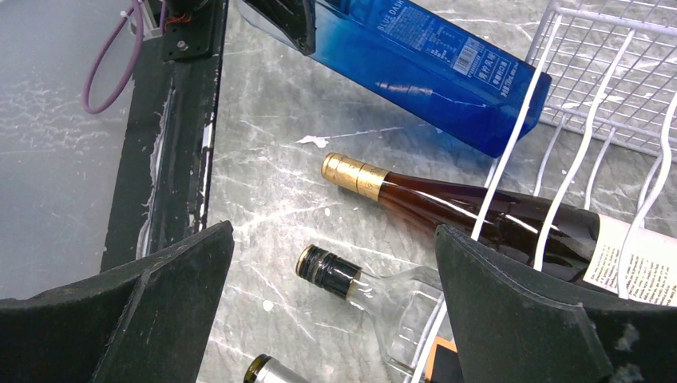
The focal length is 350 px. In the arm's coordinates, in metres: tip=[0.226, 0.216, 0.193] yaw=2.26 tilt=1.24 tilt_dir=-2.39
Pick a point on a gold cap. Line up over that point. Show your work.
Gold cap: at (354, 175)
Where the gripper would land: (368, 273)
Offset right in the image ≈ -0.013 m
Offset up in the image ≈ 0.088 m
Image right, in the arm's axes = (cos(yaw), sin(yaw)) = (cos(2.26), sin(2.26)) = (-0.636, 0.772)
Image up, in the arm's axes = (-sin(yaw), cos(yaw)) = (-0.772, -0.636)
Move = offset right × image right + offset up × image up = -0.013 × (-0.636, 0.772) + 0.088 × (-0.772, -0.636) = (-0.060, -0.066) m
New position = tip + move = (0.226, 0.216) + (-0.060, -0.066) = (0.166, 0.150) m
Length of the move = √((-0.060)² + (-0.066)²) = 0.089 m
Lined up to begin with (within 0.02 m)? 0.089 ≥ 0.02, so no
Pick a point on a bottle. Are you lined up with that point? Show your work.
Bottle: at (384, 41)
Where the gripper would land: (368, 273)
Offset right in the image ≈ 0.024 m
Offset up in the image ≈ 0.166 m
Image right, in the arm's axes = (cos(yaw), sin(yaw)) = (cos(2.26), sin(2.26)) = (-0.636, 0.772)
Image up, in the arm's axes = (-sin(yaw), cos(yaw)) = (-0.772, -0.636)
Move = offset right × image right + offset up × image up = 0.024 × (-0.636, 0.772) + 0.166 × (-0.772, -0.636) = (-0.143, -0.087) m
New position = tip + move = (0.226, 0.216) + (-0.143, -0.087) = (0.083, 0.129) m
Length of the move = √((-0.143)² + (-0.087)²) = 0.167 m
Lined up (within 0.02 m)? 0.167 ≥ 0.02, so no
